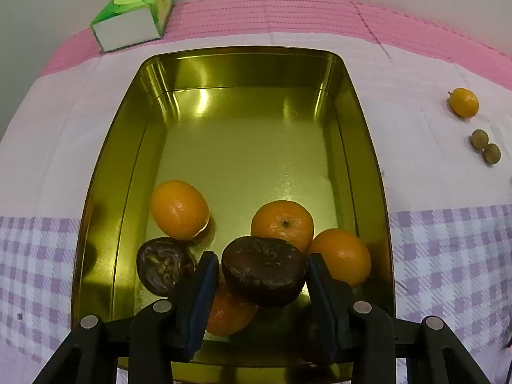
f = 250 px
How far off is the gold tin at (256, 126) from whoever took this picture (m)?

0.209m.

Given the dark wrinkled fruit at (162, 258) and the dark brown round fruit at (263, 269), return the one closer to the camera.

The dark brown round fruit.

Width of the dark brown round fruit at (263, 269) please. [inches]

1.4in.

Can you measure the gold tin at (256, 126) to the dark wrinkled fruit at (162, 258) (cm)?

13.0cm.

